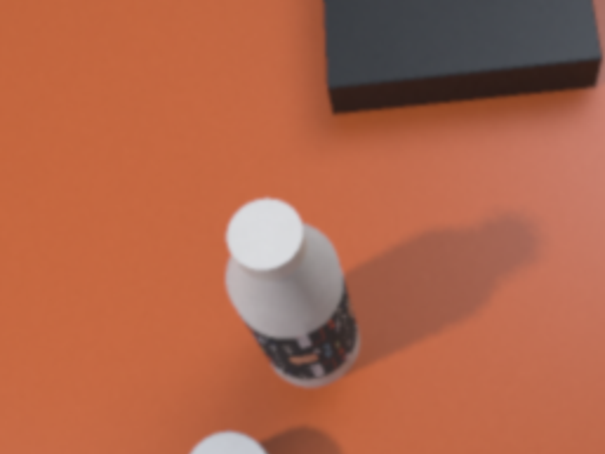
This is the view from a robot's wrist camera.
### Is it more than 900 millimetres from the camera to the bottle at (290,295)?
no

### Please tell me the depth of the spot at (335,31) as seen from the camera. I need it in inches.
Around 21.8 inches.

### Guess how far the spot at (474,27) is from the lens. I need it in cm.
Around 54.3 centimetres.

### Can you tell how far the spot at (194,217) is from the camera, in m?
Looks like 0.555 metres.

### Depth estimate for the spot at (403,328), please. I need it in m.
Around 0.512 metres.

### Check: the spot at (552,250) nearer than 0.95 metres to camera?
yes

